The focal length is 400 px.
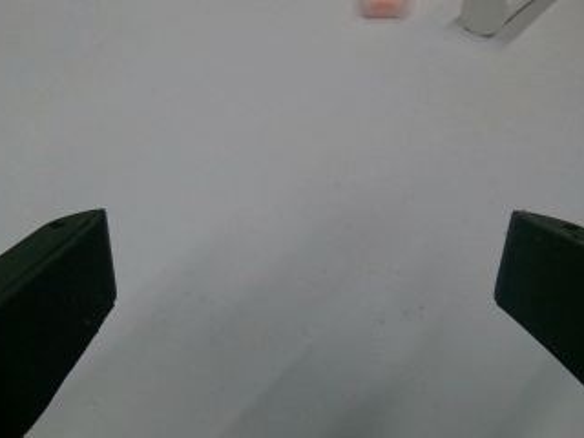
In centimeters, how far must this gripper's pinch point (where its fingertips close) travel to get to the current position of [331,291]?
5.3

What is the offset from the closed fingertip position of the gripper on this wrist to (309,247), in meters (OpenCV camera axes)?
(0.002, 0.010, 0.056)

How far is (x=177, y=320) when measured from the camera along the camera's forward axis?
156 millimetres

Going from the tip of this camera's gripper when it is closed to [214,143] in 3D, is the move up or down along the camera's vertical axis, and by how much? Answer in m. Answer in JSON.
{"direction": "up", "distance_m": 0.042}

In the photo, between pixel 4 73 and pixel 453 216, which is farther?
pixel 4 73

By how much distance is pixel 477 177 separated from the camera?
179 millimetres

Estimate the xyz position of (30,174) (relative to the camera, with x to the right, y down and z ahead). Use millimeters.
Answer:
(-141, -24, 206)

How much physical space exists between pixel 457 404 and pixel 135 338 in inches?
4.67

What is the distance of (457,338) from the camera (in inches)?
5.64

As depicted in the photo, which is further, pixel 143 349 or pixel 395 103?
pixel 395 103

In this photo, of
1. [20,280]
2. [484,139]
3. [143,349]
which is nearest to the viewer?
[20,280]

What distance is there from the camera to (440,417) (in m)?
0.130

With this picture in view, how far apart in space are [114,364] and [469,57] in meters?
0.234

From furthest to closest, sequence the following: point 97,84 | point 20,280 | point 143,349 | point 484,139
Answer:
point 97,84
point 484,139
point 143,349
point 20,280

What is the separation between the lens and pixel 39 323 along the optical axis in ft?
0.214

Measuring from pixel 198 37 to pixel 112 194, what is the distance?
0.425ft

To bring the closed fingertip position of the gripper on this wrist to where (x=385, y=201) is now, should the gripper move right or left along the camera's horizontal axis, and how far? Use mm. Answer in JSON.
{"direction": "right", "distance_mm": 36}

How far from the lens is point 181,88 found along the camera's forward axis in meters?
0.233

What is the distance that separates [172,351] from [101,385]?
0.029 m

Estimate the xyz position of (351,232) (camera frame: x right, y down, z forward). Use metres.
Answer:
(0.025, 0.006, 0.170)

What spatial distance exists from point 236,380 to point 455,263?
0.095 m

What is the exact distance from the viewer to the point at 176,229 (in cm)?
17.9

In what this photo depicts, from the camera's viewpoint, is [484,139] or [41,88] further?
[41,88]

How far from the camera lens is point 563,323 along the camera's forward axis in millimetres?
81

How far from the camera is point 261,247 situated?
17.0 cm

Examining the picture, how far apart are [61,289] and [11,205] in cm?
16.3

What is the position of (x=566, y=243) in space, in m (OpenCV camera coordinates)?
(0.053, 0.005, 0.078)
